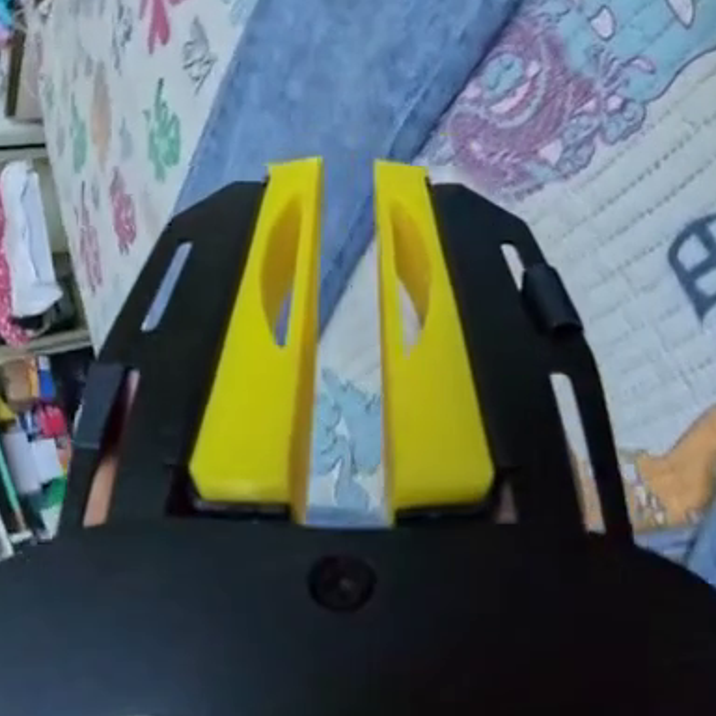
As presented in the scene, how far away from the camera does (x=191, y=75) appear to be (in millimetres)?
380

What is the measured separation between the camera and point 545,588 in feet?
0.178

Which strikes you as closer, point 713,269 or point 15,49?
point 713,269

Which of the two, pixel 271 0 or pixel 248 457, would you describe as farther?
pixel 271 0

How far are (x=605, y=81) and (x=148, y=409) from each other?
18.1cm

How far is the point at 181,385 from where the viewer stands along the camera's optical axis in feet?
0.248

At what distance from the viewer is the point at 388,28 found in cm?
22.1

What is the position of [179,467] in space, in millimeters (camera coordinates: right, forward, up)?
(-23, 69, -15)

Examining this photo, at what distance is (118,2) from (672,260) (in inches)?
25.55

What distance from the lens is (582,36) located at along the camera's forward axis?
0.158 metres

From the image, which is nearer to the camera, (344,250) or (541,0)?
(541,0)

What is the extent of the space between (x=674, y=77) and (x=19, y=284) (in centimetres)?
156.0

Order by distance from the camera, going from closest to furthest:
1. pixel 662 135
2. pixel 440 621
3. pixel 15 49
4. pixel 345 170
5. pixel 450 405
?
pixel 440 621 < pixel 450 405 < pixel 662 135 < pixel 345 170 < pixel 15 49

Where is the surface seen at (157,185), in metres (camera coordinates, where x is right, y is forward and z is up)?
(-0.206, 0.492, 0.165)

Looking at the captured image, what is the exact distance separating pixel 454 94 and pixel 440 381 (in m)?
0.177

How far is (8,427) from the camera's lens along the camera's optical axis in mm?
2165

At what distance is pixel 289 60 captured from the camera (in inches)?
11.04

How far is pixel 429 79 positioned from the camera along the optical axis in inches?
8.41

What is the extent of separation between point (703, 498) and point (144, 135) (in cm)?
55.1

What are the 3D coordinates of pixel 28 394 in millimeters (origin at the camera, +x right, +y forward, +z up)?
(-1386, 2055, -241)

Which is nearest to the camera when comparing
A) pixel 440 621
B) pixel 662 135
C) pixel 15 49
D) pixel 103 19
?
pixel 440 621

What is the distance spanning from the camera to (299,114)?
11.38 inches

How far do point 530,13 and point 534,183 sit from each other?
2.72 inches
